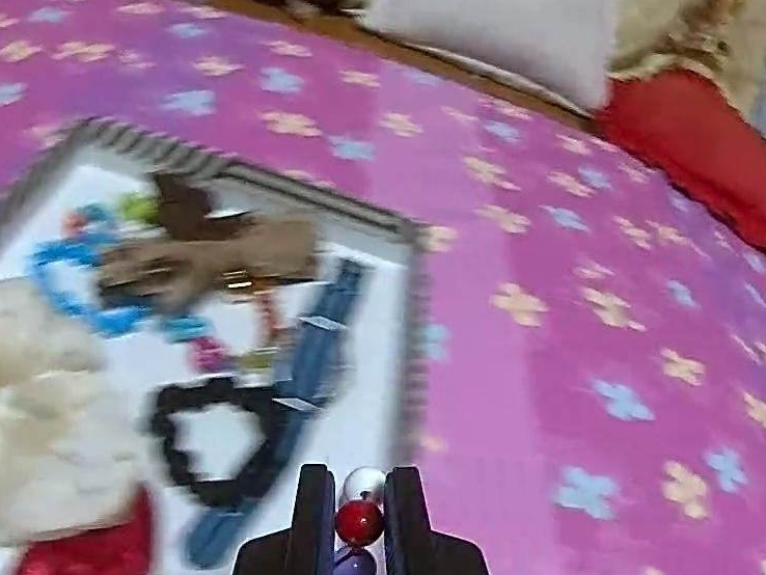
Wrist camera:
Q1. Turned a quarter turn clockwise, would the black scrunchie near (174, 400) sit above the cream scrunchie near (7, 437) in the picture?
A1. no

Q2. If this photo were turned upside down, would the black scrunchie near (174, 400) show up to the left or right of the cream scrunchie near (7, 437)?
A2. left

